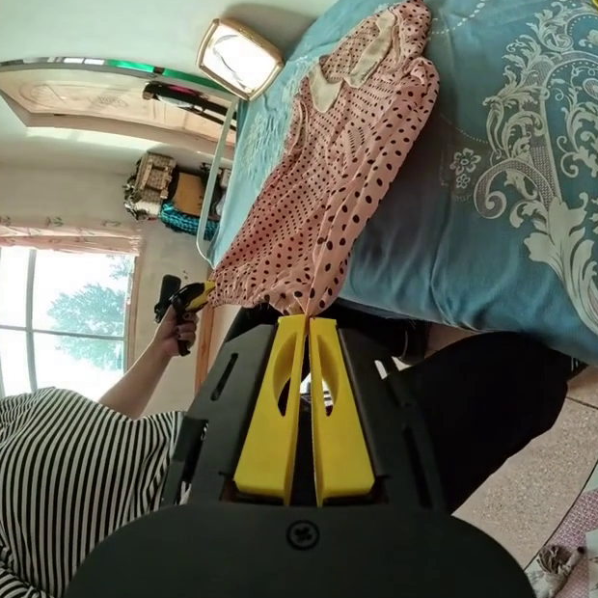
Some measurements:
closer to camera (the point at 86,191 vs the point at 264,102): point at 264,102
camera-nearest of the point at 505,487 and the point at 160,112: point at 505,487
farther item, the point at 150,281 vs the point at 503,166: point at 150,281
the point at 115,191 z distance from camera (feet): 10.1
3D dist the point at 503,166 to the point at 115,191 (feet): 13.7
